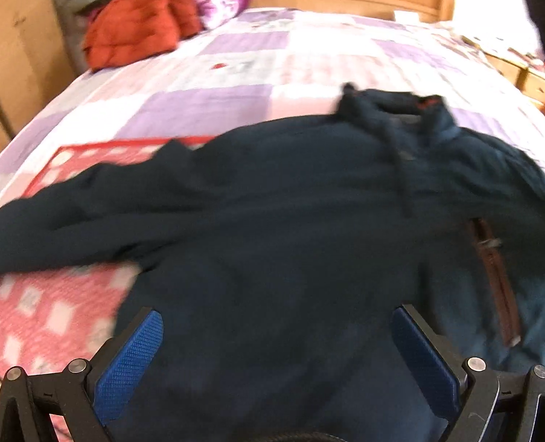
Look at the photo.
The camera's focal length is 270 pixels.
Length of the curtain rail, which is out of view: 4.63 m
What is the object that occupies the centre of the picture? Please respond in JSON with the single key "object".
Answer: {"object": "dark navy jacket"}
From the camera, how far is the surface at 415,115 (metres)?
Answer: 0.353 metres
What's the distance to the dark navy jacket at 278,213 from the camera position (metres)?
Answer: 0.261 metres
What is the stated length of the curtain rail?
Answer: 4.63 m
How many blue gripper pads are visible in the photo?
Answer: There are two blue gripper pads visible.
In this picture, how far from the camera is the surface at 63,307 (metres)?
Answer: 0.235 metres
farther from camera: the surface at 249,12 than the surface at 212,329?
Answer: Yep
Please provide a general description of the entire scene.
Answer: A dark navy garment with long sleeves is spread out on a bed covered with checked fabric in pale pink, purple, white and red. A bright orange-red item lies near the headboard, and wooden furniture is visible in the background. The two jaws of a gripper, with blue inner pads, extend into the lower part of the view.
